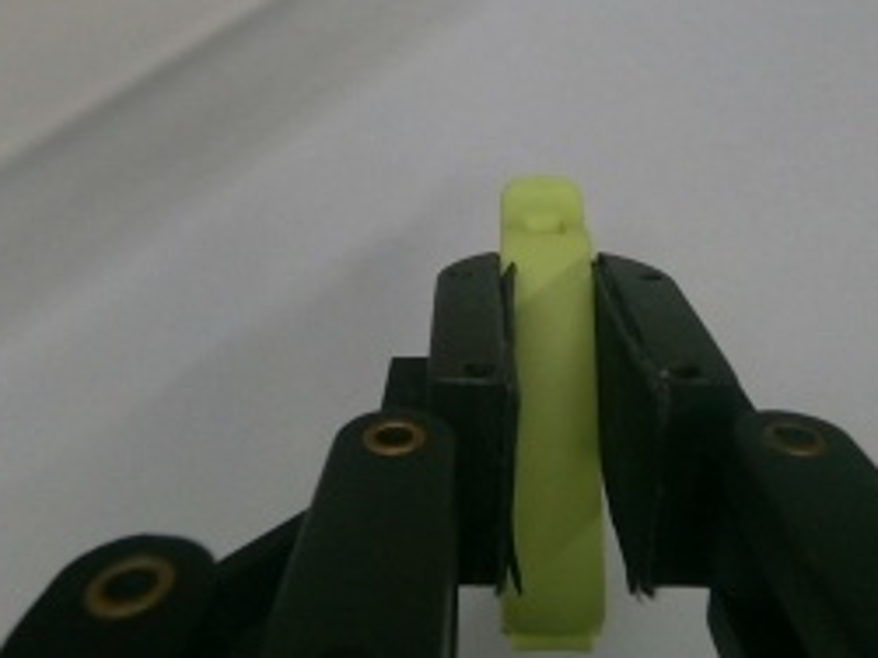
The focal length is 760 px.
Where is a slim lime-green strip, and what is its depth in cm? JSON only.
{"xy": [554, 617], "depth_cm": 8.1}
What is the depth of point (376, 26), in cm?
18.3
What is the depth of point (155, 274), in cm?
15.0
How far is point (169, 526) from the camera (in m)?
0.13
